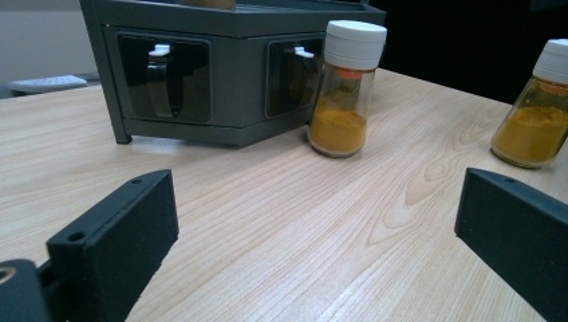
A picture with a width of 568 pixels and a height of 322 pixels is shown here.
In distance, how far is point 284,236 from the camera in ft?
0.762

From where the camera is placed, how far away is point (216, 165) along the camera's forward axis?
31.3 cm

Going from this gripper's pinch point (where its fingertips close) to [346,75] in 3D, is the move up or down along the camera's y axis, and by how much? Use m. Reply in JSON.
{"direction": "up", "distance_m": 0.092}

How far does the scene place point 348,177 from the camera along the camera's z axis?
312mm

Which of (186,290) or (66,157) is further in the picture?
(66,157)

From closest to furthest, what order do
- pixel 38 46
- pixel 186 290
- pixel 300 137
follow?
1. pixel 186 290
2. pixel 300 137
3. pixel 38 46

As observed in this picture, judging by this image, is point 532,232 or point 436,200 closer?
point 532,232

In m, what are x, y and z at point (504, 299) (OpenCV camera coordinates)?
(0.151, 0.094, 0.198)

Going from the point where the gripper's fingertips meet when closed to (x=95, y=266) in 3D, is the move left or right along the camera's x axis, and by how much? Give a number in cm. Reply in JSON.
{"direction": "left", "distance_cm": 4.7}

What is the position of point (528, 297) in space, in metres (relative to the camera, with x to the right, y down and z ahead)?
(0.062, 0.035, 0.074)

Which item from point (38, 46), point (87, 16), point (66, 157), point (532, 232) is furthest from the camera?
point (38, 46)

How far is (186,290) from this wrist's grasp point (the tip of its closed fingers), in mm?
126

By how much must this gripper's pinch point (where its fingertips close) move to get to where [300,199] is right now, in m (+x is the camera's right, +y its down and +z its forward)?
(0.006, 0.028, 0.161)

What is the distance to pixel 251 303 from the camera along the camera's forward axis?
18.1 cm

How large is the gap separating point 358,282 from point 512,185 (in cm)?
14.3

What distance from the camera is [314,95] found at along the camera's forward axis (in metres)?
0.355

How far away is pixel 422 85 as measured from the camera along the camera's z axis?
62.5cm

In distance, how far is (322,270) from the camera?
8.17 inches

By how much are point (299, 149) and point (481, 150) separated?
0.243 m

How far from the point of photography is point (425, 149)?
0.375 metres

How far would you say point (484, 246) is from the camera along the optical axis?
0.286 feet

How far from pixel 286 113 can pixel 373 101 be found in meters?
0.223

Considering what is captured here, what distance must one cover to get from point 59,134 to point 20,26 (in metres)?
1.113

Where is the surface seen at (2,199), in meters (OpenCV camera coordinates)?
(-0.237, 0.031, 0.242)

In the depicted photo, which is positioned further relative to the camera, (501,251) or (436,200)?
(436,200)

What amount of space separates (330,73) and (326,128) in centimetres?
5.9
